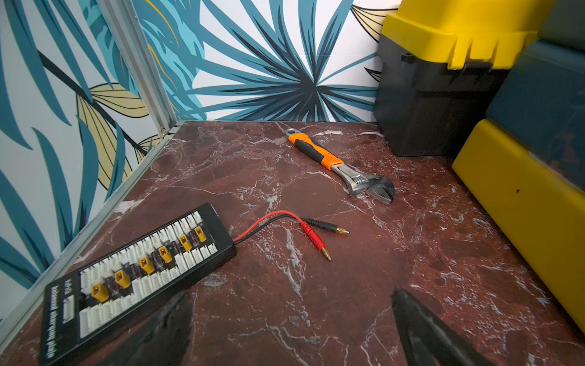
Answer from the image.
fingertips to the black connector board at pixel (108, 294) along approach axis ... 50 millimeters.
the black connector board offset left or right of the gripper ... 152 millimeters to the left.
